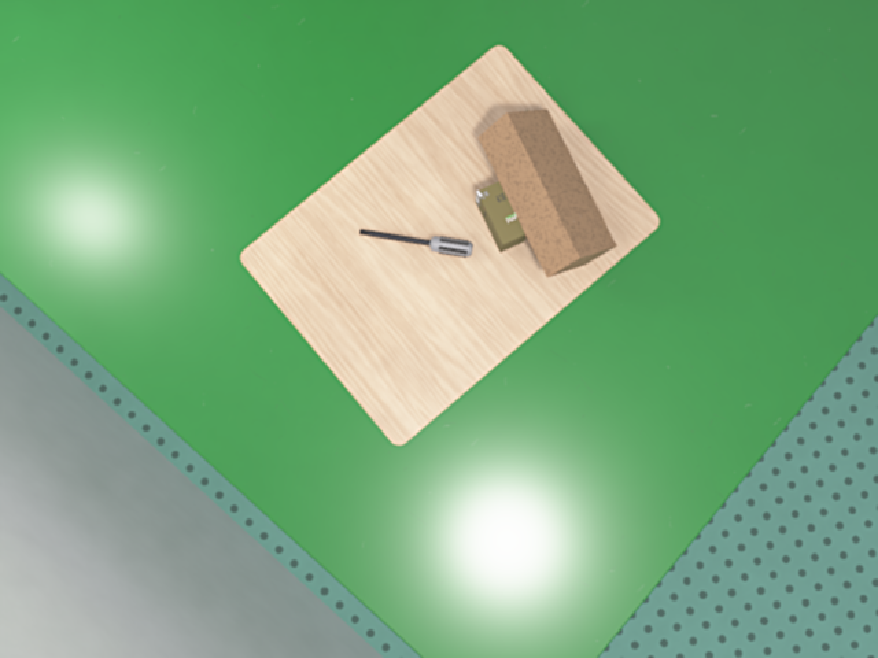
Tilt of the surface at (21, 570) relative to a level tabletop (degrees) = 90
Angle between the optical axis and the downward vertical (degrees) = 7
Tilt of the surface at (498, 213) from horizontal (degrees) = 1
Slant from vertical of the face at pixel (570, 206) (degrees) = 50
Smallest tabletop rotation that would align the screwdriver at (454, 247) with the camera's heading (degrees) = 81
